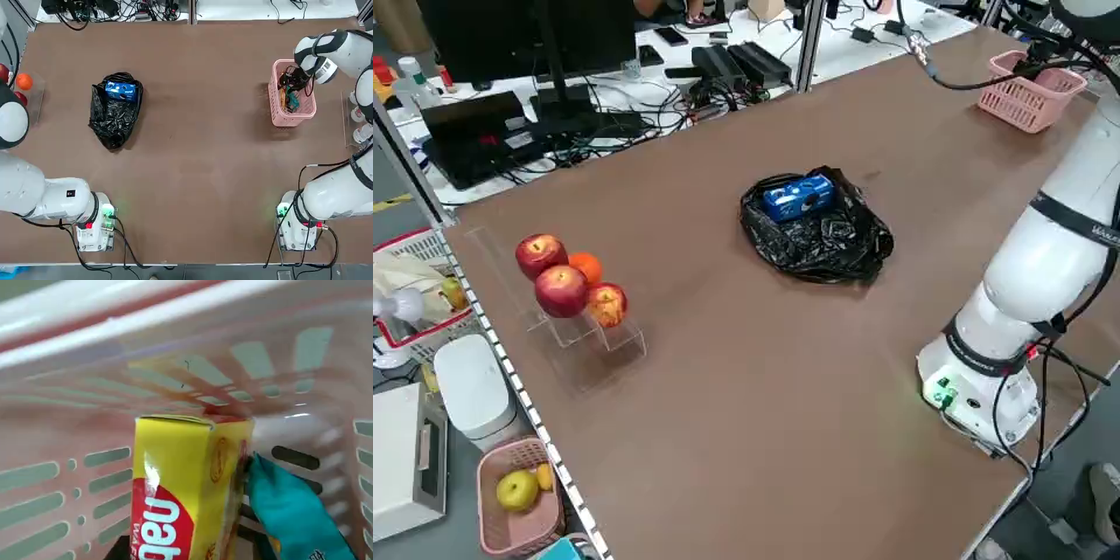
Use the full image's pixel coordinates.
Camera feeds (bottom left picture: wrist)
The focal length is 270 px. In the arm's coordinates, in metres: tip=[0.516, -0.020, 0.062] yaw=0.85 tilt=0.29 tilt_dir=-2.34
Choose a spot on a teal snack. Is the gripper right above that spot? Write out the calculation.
Teal snack: pixel (294, 515)
Going straight down, the gripper lands at: (195, 541)
Error right in the picture ≈ 0.053 m
Error up in the picture ≈ 0.015 m
Picture right, in the arm's axes = (cos(yaw), sin(yaw)) = (cos(0.85), sin(0.85)) = (0.660, 0.751)
Picture up, in the arm's axes = (-sin(yaw), cos(yaw)) = (-0.751, 0.660)
Move = error right * picture right + error up * picture up = 0.053 * (0.660, 0.751) + 0.015 * (-0.751, 0.660) = (0.024, 0.050) m
Goal = tip + move = (0.516, -0.020) + (0.024, 0.050) = (0.540, 0.030) m
Length of the move = sqrt(0.024^2 + 0.050^2) = 0.055 m
Lined up (within 0.02 m)? 0.055 >= 0.02, so no
